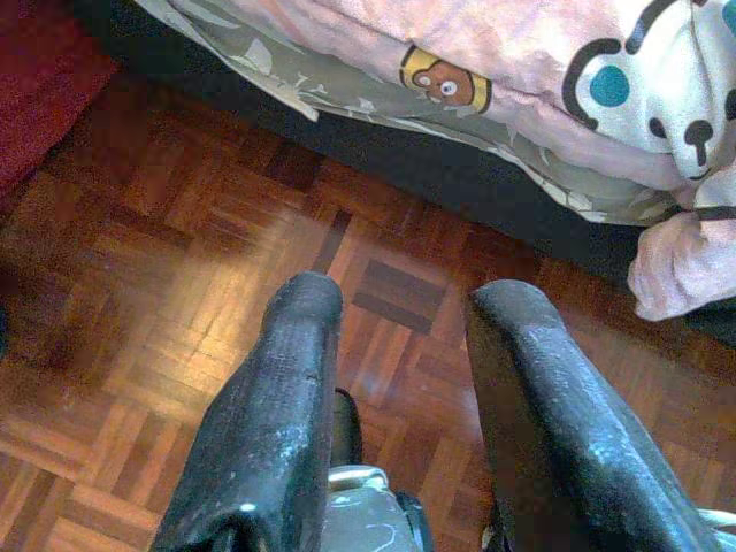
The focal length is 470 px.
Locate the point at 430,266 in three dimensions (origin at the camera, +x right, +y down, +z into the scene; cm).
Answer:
(8.8, -0.3, 73.0)

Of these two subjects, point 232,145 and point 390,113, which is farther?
point 232,145

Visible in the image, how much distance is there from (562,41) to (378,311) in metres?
0.48

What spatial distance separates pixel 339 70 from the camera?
436 mm

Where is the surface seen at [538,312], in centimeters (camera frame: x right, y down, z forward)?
(2.8, 0.8, 7.9)

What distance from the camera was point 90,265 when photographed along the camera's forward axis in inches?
27.21

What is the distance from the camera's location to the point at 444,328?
2.366 feet

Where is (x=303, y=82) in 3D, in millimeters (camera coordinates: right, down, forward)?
(-71, -186, 470)

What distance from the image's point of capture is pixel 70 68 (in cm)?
64.2

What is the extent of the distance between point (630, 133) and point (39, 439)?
2.633 ft

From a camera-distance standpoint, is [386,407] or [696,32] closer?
[696,32]

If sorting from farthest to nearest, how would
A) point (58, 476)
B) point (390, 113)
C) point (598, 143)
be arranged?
1. point (58, 476)
2. point (390, 113)
3. point (598, 143)

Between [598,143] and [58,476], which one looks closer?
[598,143]

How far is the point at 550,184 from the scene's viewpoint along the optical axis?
45.4 cm

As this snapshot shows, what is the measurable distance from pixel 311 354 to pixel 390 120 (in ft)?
1.47

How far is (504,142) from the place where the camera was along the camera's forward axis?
43.4 centimetres

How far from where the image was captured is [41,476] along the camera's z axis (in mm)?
645

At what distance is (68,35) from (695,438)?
108.8 cm

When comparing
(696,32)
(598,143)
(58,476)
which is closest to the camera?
(696,32)

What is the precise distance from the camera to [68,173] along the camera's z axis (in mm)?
707

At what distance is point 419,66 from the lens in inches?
13.80

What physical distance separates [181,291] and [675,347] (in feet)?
2.56

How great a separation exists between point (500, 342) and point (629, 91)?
306 mm
